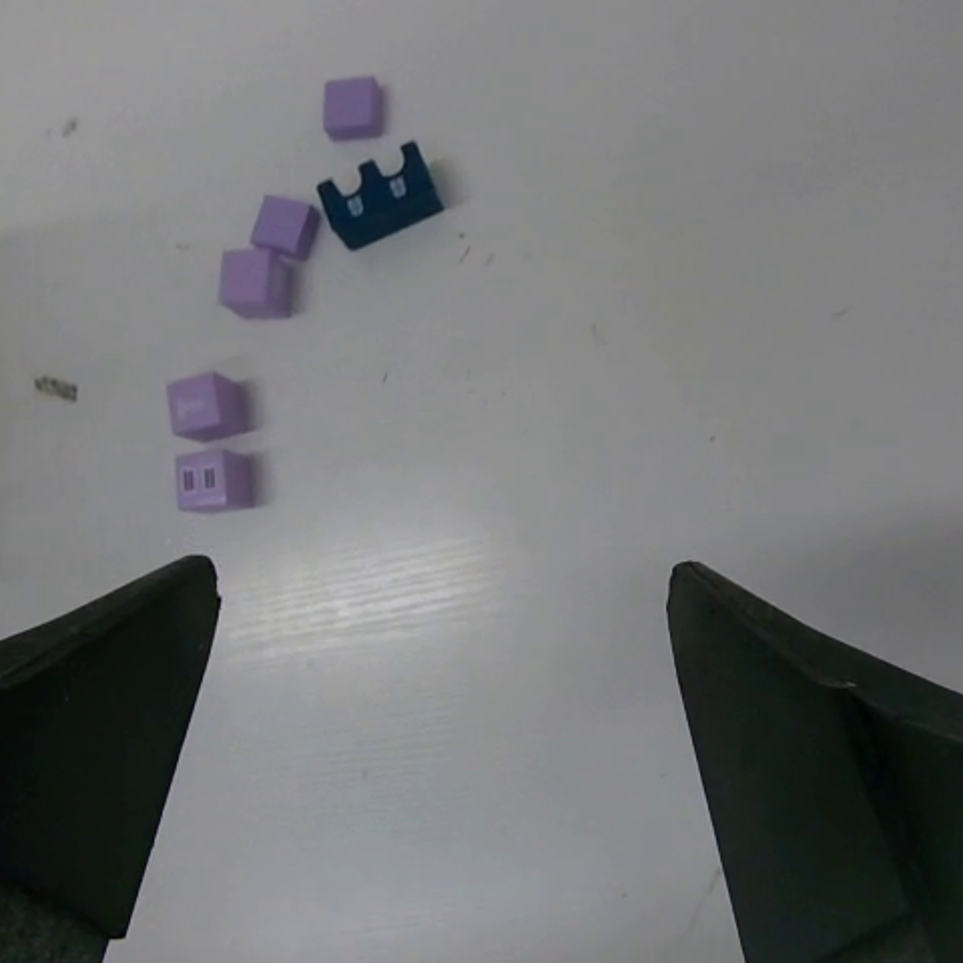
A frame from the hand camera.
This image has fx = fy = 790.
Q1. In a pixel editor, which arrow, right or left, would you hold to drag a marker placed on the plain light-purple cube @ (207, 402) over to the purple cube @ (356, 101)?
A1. Right.

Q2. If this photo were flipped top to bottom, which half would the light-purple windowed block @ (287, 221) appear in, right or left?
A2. Left.

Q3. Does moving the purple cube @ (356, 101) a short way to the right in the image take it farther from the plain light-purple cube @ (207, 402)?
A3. Yes.

